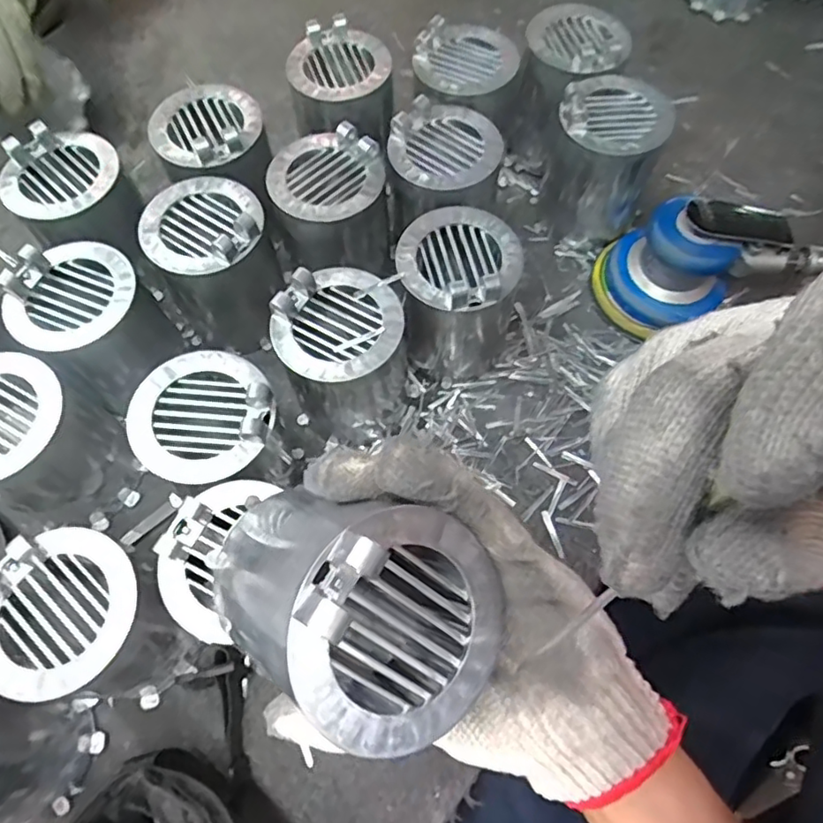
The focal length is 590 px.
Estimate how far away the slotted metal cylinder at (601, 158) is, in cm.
50.8
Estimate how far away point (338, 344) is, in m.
0.390
